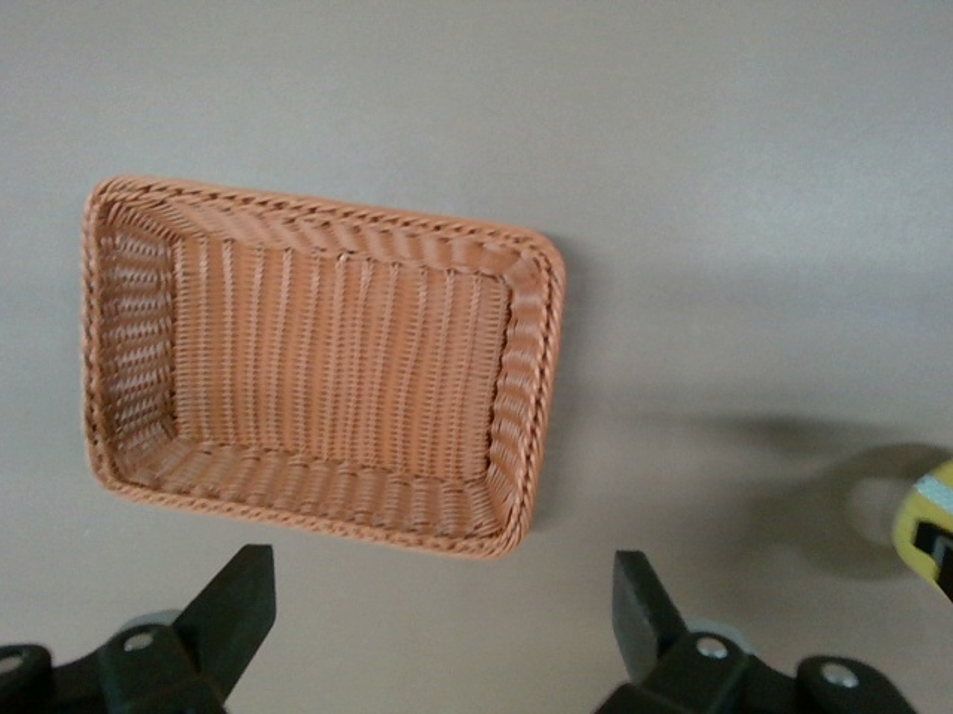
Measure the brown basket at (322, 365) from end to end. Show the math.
Actual size ≈ 34.1 cm
Edge pixels: (86, 333), (549, 399)
Apparent size = √((549 − 86)² + (399 − 333)²) = 468 px
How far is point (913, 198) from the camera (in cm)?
42.8
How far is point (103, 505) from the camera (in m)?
0.515
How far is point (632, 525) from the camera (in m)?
0.489
